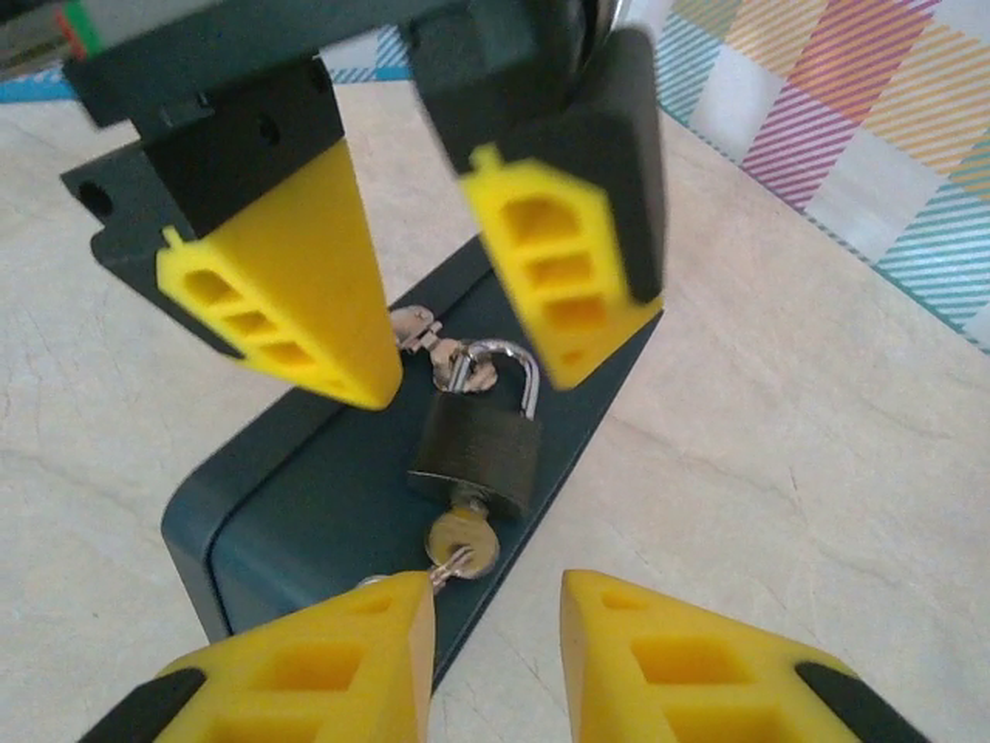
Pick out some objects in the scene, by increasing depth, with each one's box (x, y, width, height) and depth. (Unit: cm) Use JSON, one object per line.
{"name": "metal key", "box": [425, 498, 75, 81], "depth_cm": 14.4}
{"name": "dark plastic box", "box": [162, 238, 494, 445], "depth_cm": 15.1}
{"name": "black padlock", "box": [408, 339, 133, 180], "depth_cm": 15.1}
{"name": "checkered cloth", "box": [325, 0, 665, 353], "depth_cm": 51.7}

